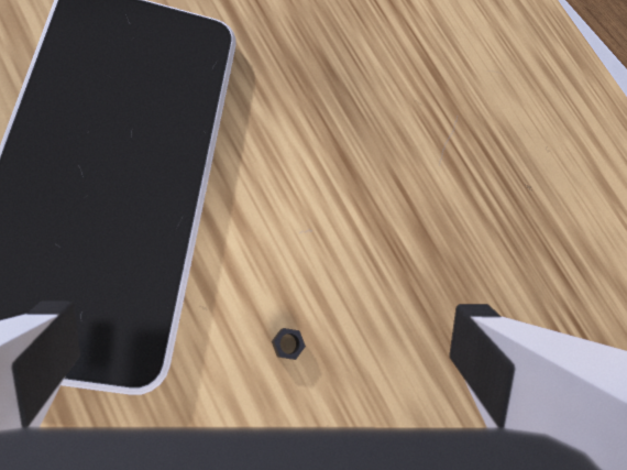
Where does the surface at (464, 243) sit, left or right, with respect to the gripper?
Right

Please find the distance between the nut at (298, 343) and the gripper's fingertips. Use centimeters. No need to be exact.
Around 5 cm

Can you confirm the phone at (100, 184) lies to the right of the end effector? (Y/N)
N

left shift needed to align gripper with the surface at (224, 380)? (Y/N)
Y

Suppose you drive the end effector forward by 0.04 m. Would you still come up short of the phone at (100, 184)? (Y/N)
Y

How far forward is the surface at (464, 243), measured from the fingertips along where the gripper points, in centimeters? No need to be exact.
Around 7 cm

